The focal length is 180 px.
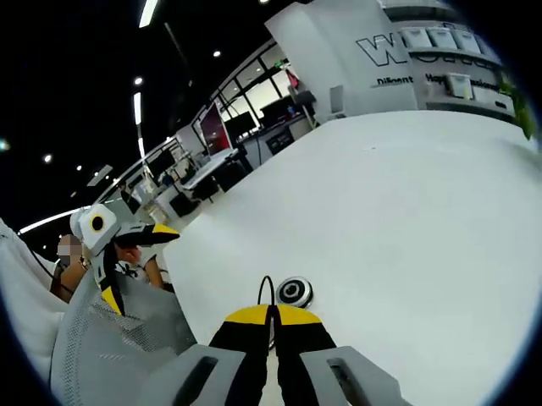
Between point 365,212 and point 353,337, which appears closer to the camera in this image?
point 353,337

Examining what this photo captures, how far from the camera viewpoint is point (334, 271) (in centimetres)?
20.7

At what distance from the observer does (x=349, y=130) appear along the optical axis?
667 millimetres

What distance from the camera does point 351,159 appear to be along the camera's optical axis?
0.43m

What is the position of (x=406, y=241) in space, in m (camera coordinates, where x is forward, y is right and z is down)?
(0.182, 0.171, 0.033)

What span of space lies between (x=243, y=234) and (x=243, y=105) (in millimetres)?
4017

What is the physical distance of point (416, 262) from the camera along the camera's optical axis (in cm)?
15.3

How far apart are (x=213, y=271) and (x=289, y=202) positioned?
21.5 cm

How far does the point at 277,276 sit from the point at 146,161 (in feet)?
18.14

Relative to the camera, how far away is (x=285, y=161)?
64.8 centimetres

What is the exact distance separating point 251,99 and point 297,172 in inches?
144.90

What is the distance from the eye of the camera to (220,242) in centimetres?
38.8

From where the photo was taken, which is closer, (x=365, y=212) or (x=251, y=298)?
(x=251, y=298)

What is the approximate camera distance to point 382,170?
1.077 feet

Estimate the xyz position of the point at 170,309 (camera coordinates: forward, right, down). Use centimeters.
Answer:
(26.4, -19.4, 17.8)

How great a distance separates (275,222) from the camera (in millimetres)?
355

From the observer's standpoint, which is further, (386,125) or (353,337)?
(386,125)
